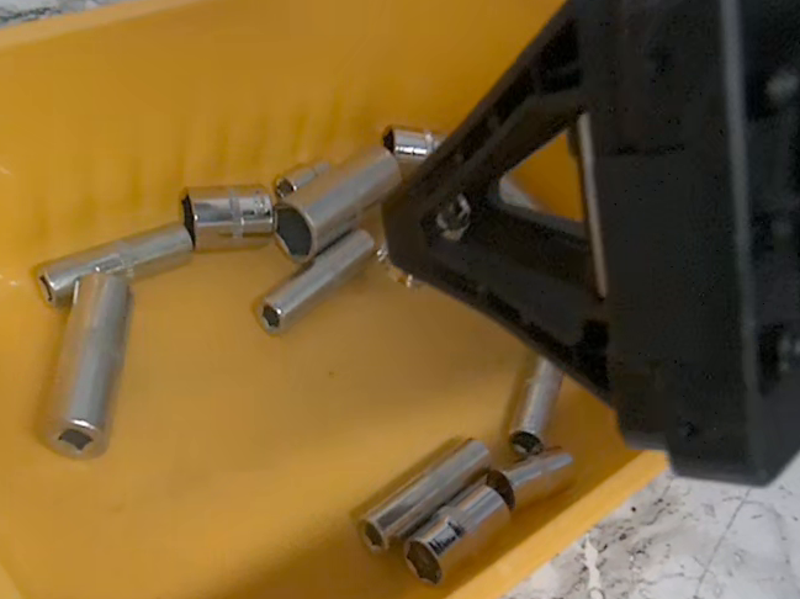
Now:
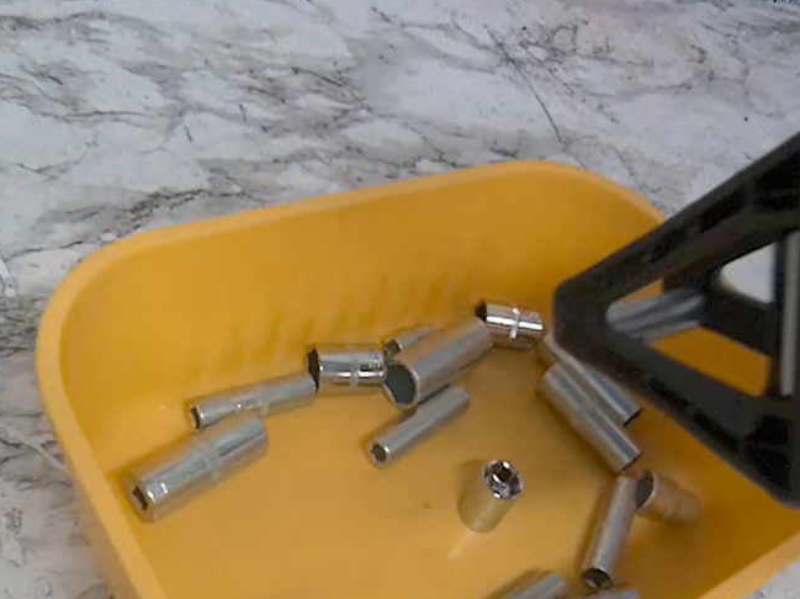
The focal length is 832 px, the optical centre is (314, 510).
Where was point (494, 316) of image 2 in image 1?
[404, 144]
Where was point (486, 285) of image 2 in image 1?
[393, 106]
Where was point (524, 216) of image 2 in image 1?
[433, 18]
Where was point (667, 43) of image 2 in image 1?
out of view
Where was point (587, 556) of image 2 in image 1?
[515, 418]
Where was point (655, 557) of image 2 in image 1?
[591, 413]
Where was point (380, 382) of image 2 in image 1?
[270, 231]
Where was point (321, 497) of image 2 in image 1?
[206, 372]
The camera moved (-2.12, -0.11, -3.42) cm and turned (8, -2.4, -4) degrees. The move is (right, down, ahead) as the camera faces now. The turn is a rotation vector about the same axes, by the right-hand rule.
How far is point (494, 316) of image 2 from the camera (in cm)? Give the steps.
Same point in image 1: (404, 144)
Lens distortion: small, but non-square pixels can throw off triangulation
Depth ≈ 32.3 cm
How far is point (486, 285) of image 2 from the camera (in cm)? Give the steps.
Same point in image 1: (393, 106)
Lens distortion: small, but non-square pixels can throw off triangulation
Depth ≈ 32.7 cm
